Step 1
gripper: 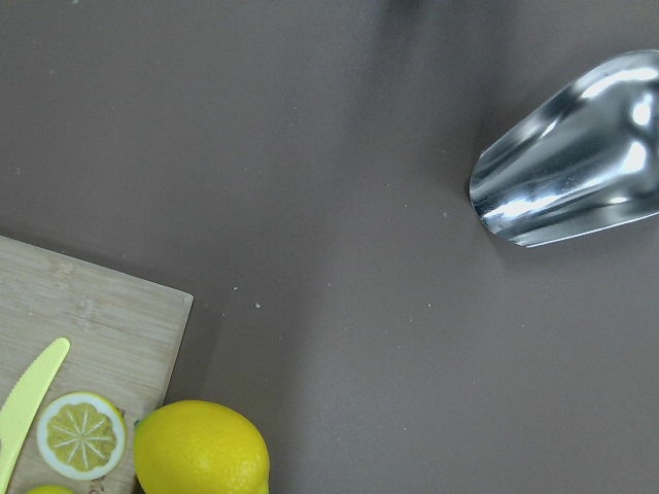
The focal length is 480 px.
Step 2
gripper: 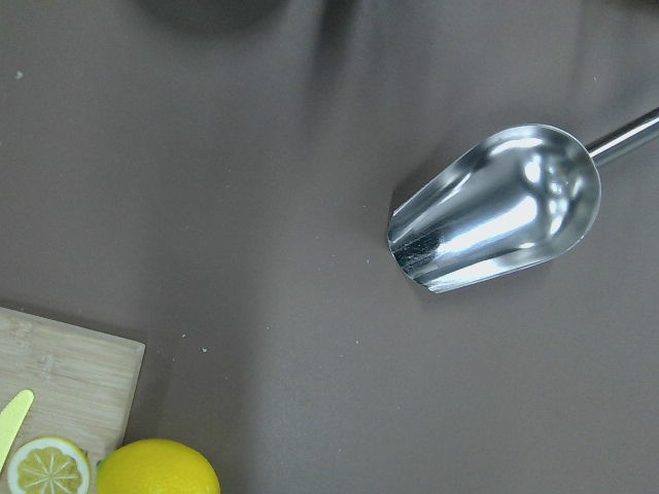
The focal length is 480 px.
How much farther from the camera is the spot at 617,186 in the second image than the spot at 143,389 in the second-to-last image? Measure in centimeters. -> 4.9
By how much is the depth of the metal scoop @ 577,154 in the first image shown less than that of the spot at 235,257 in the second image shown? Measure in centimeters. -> 6.3
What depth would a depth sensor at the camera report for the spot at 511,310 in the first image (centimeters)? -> 32.8
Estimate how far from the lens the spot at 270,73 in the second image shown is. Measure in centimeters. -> 35.8
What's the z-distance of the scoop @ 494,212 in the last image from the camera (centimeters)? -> 34.4
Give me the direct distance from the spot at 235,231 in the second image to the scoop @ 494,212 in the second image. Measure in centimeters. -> 19.3
